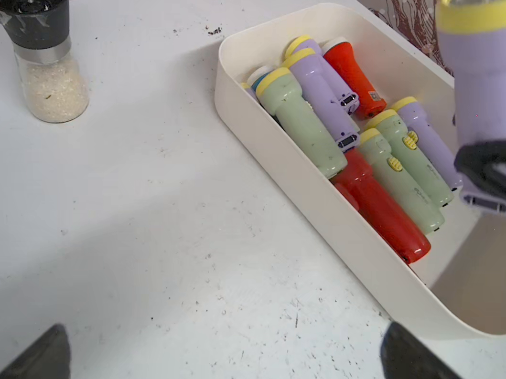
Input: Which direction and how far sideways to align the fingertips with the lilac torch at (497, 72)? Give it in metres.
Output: It's 0.127 m to the right.
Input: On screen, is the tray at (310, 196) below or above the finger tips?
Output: The tray at (310, 196) appears above the finger tips in the photo.
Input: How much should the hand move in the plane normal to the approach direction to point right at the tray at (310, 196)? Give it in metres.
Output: Shift 0.085 m to the right and 0.089 m down.
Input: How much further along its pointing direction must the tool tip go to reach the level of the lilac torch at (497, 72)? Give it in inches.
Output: Around 3.4 in to go.
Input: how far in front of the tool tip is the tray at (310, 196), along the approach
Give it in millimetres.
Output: 202 mm from the fingertips.
